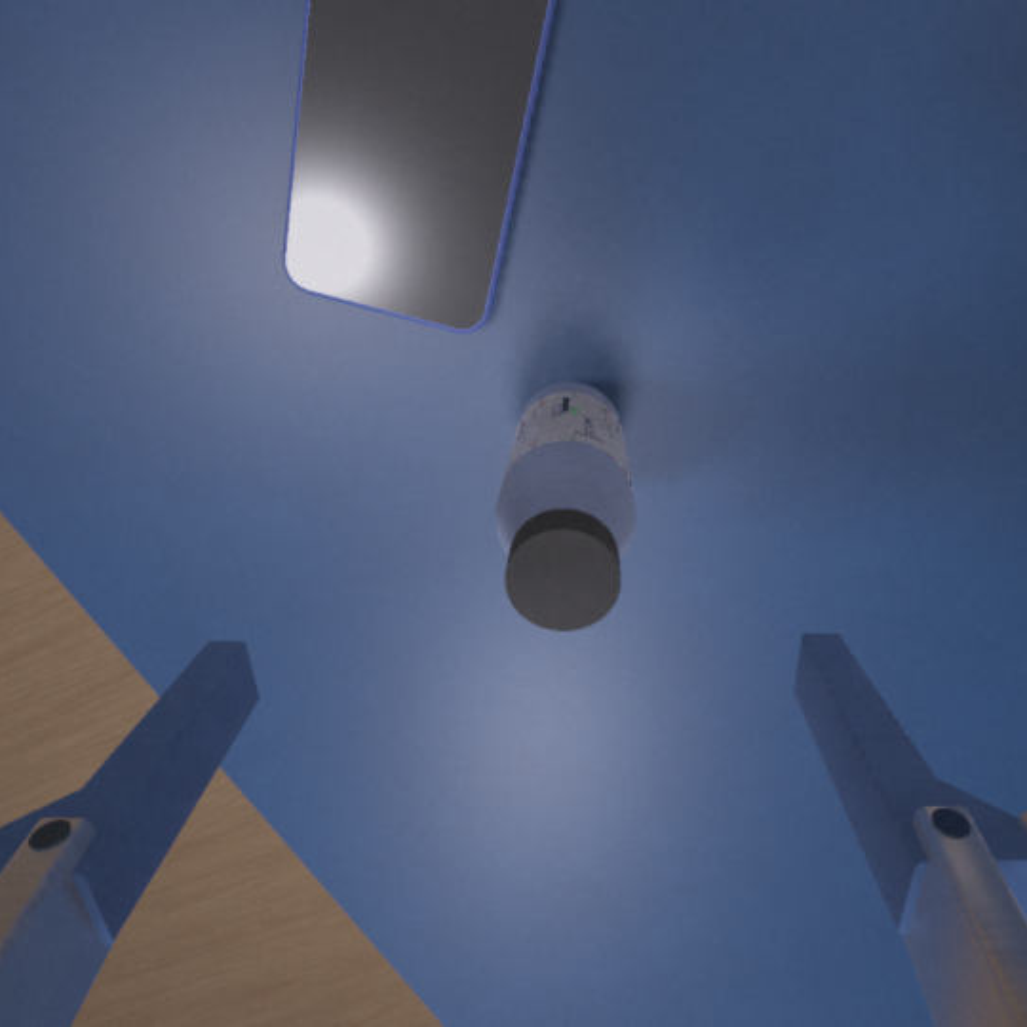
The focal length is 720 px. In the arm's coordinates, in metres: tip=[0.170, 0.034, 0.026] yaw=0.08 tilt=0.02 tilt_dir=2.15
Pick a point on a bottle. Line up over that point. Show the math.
Bottle: pixel (565, 508)
Spot straight below the gripper: (538, 553)
Gap right in the image ≈ 0.007 m
Gap up in the image ≈ 0.006 m
Image right, in the arm's axes = (cos(yaw), sin(yaw)) = (cos(0.08), sin(0.08)) = (0.997, 0.080)
Image up, in the arm's axes = (-sin(yaw), cos(yaw)) = (-0.080, 0.997)
Move = gap right · image right + gap up · image up = 0.007 · (0.997, 0.080) + 0.006 · (-0.080, 0.997) = (0.006, 0.007) m
New position = tip + move = (0.170, 0.034) + (0.006, 0.007) = (0.176, 0.041) m
Length of the move = √(0.006² + 0.007²) = 0.009 m
Lined up already (within 0.02 m)? 0.009 < 0.02, so yes
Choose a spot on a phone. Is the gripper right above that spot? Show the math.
Phone: pixel (411, 153)
Spot straight below the gripper: (538, 553)
Gap right in the image ≈ -0.046 m
Gap up in the image ≈ 0.096 m
Image right, in the arm's axes = (cos(yaw), sin(yaw)) = (cos(0.08), sin(0.08)) = (0.997, 0.080)
Image up, in the arm's axes = (-sin(yaw), cos(yaw)) = (-0.080, 0.997)
Move = gap right · image right + gap up · image up = -0.046 · (0.997, 0.080) + 0.096 · (-0.080, 0.997) = (-0.054, 0.092) m
New position = tip + move = (0.170, 0.034) + (-0.054, 0.092) = (0.116, 0.126) m
Length of the move = √((-0.054)² + 0.092²) = 0.107 m
Lined up (within 0.02 m)? 0.107 ≥ 0.02, so no
